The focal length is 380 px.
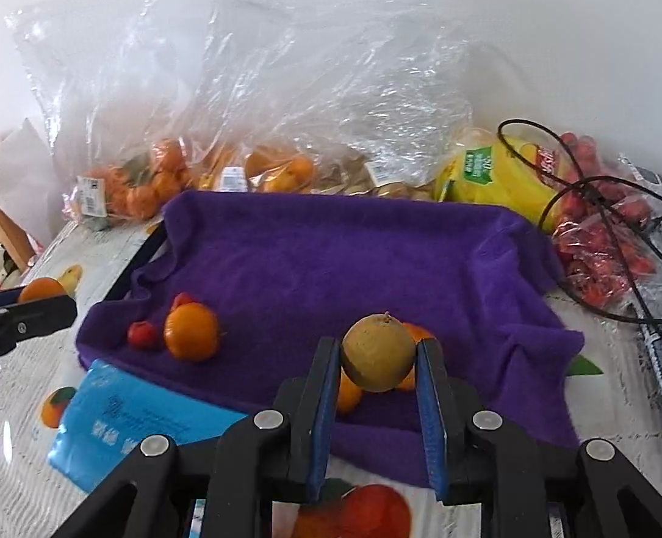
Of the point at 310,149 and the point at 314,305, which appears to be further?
the point at 310,149

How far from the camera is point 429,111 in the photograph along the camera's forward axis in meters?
0.307

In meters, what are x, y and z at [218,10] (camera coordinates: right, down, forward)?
(-0.101, -0.211, 0.250)

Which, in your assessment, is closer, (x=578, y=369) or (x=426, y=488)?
(x=426, y=488)

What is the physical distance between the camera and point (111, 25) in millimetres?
328

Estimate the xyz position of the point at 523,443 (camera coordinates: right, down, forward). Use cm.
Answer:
(3.9, 3.7, 6.5)

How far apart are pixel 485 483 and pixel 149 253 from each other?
35.7 cm

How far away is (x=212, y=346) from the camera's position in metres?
0.261

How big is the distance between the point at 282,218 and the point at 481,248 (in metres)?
0.189

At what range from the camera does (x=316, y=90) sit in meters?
0.323

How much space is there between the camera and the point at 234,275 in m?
0.335

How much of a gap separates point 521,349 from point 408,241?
152 mm

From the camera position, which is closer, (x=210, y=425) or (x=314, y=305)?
(x=210, y=425)

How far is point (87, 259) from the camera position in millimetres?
399

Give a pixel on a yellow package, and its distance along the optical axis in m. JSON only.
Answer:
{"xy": [493, 181], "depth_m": 0.308}

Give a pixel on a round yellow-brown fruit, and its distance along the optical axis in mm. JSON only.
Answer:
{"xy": [378, 353], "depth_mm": 114}

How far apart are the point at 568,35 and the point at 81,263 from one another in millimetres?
610

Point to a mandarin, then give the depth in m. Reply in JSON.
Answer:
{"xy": [191, 330], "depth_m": 0.253}

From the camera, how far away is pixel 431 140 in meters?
0.319

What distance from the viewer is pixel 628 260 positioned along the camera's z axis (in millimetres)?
225
